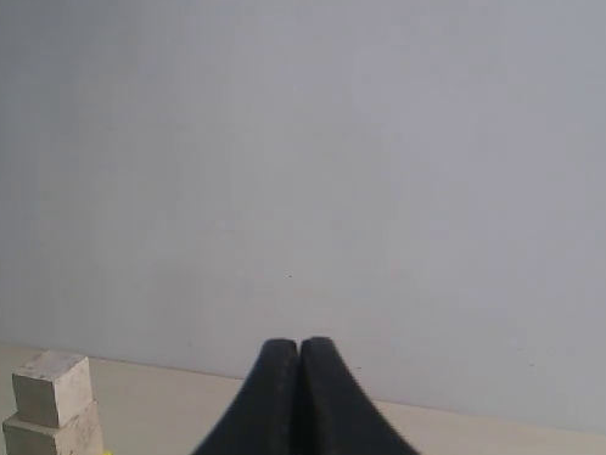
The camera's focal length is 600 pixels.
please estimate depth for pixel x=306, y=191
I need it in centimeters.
76.2

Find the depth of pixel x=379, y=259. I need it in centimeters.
76.2

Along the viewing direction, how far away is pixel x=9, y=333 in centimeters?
98.3

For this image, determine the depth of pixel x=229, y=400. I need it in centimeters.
83.1

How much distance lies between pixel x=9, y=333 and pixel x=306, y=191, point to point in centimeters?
57.6

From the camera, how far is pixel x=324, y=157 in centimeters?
74.2

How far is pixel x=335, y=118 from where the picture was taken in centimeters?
72.4

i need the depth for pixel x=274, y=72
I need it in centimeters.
72.7

